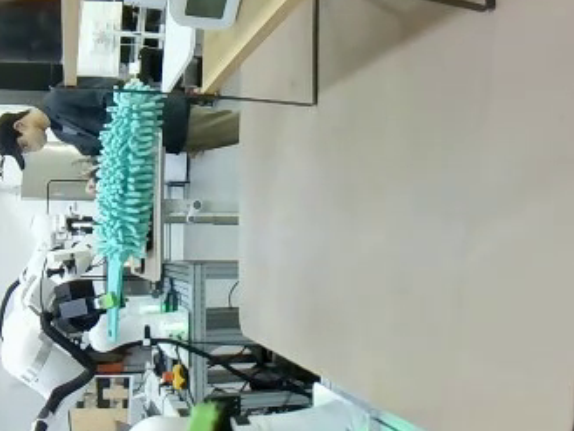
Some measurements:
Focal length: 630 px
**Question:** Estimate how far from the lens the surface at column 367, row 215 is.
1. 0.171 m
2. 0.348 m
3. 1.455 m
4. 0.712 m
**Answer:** 4.

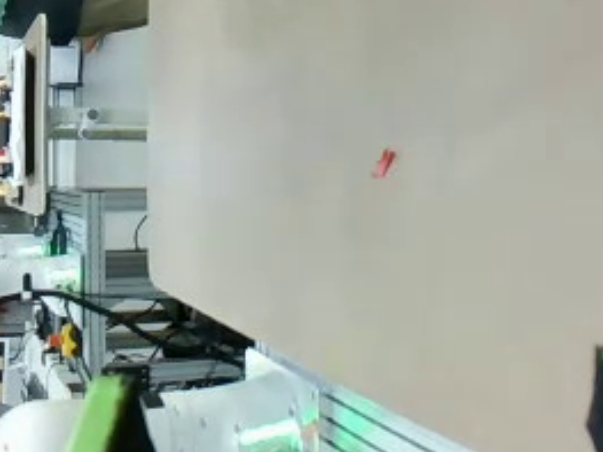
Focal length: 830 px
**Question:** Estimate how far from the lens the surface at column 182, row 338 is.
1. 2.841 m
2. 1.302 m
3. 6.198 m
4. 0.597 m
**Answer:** 1.

